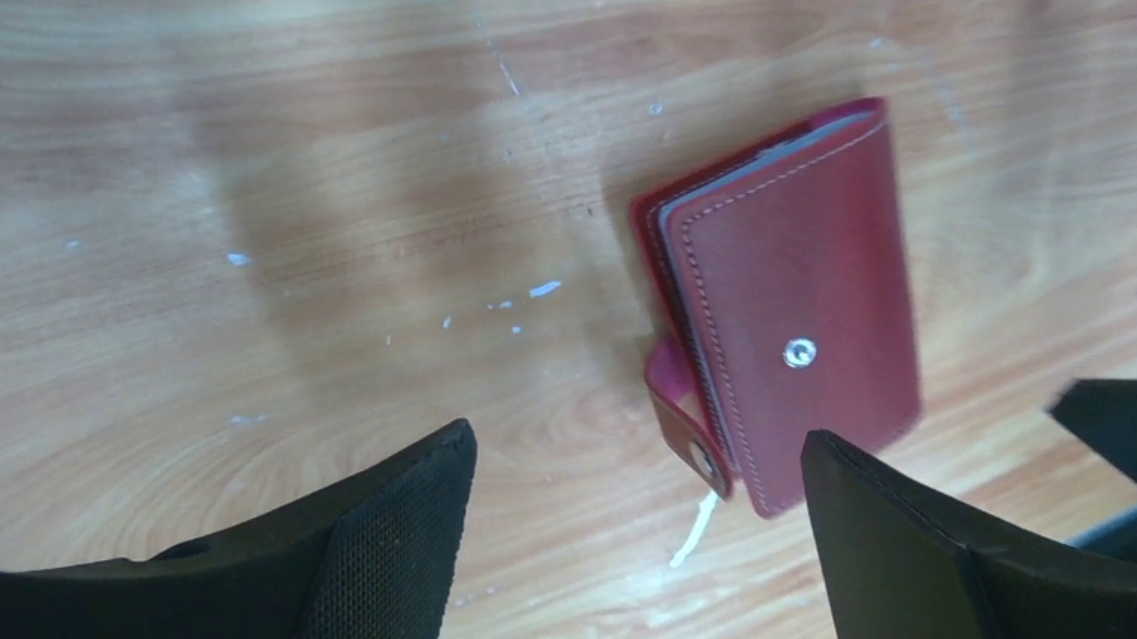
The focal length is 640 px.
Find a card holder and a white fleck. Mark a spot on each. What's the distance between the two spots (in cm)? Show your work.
Card holder: pixel (781, 363), depth: about 17.8 cm
White fleck: pixel (688, 546), depth: about 23.0 cm
Offset in the image plane: about 6.9 cm
Depth offset = 23.0 - 17.8 = 5.2 cm
Distance = sqrt(offset in the image plane^2 + depth offset^2) = sqrt(6.9^2 + 5.2^2) = 8.6 cm
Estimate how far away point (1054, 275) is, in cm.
24.9
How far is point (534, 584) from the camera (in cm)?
20.9
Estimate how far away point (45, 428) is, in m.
0.139
